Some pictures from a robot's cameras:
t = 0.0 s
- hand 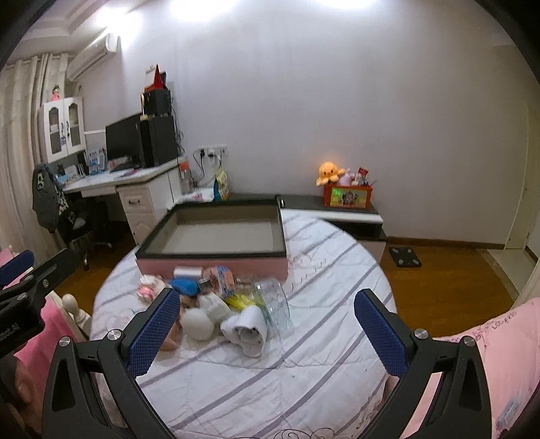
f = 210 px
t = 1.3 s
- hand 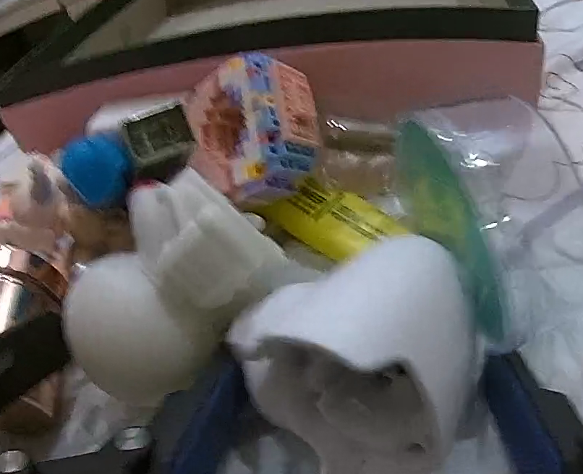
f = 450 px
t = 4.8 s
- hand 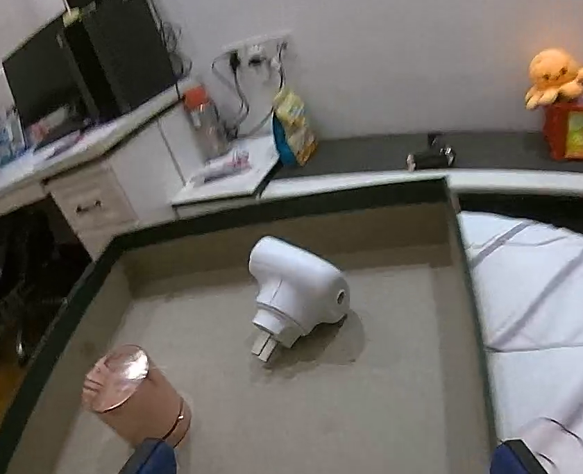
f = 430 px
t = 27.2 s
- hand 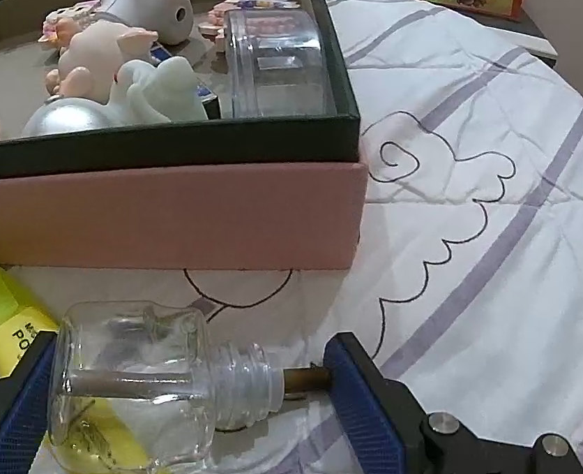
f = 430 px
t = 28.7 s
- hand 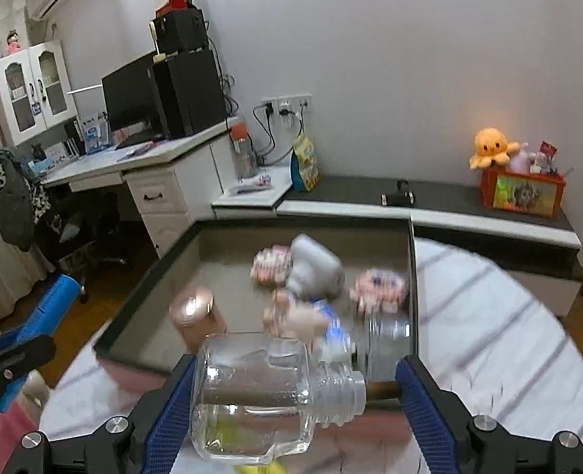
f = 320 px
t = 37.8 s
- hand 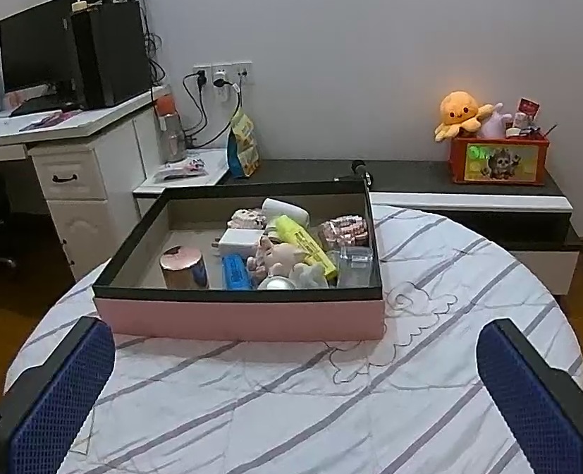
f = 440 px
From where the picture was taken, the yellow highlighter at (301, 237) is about 0.47 m away.
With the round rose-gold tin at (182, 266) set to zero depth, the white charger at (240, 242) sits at 0.08 m.
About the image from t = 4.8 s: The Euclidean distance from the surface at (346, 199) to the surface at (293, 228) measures 0.05 m.
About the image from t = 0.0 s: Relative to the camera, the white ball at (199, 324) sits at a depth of 0.24 m.
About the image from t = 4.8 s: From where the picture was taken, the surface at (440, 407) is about 0.20 m away.
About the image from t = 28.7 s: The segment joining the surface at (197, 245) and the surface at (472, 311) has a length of 0.35 m.
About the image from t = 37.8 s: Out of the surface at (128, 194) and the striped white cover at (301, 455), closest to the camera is the striped white cover at (301, 455).
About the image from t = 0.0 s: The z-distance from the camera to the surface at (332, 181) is 1.27 m.
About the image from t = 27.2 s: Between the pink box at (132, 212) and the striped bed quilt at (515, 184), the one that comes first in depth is the pink box.
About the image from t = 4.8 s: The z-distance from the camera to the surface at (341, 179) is 1.13 m.
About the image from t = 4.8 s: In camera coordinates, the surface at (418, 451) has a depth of 0.18 m.
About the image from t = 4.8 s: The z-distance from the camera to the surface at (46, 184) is 1.17 m.
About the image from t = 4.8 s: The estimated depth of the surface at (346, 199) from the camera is 0.30 m.
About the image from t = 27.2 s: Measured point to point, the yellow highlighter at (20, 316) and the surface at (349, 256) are 0.11 m apart.
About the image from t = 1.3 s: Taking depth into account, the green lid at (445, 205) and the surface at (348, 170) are 0.06 m apart.
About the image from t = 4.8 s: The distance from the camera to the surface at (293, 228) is 0.32 m.
